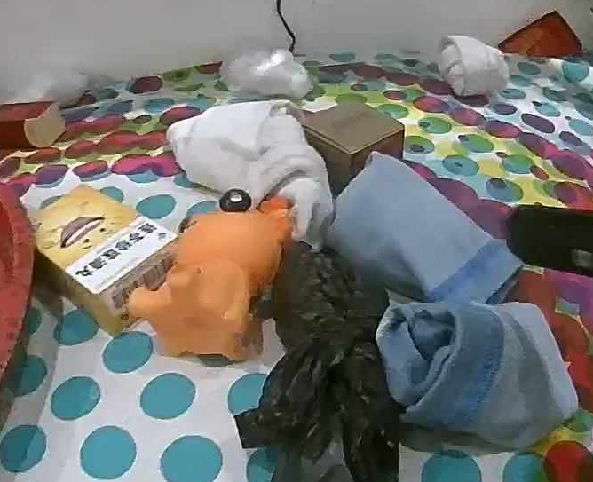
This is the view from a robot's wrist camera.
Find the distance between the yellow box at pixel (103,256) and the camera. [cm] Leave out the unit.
24.8
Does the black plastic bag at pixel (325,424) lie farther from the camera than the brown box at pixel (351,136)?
no
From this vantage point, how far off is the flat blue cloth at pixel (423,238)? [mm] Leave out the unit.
233
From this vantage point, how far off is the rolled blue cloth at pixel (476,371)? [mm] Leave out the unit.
178
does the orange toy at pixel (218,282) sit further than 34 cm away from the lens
no
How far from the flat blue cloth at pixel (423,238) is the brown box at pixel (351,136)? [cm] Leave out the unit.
8.2
